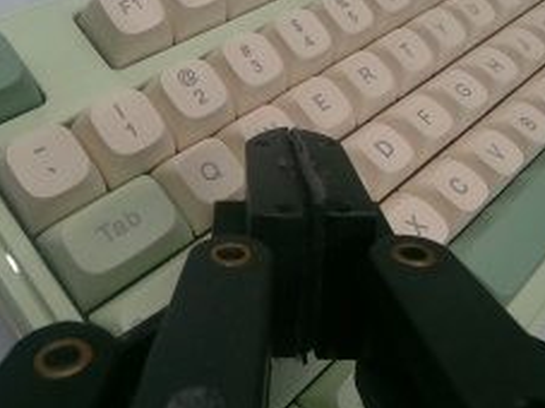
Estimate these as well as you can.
The Tab key wider than 3 cm?
Answer: no
If the robot picked up the Tab key, which way would it have to carry it in the image to reach the keyboard @ (351,82), down or up?
Answer: up
Taking the Tab key as the fixed target, in which direction, right or left, must the keyboard @ (351,82) travel within the frame?
Answer: left
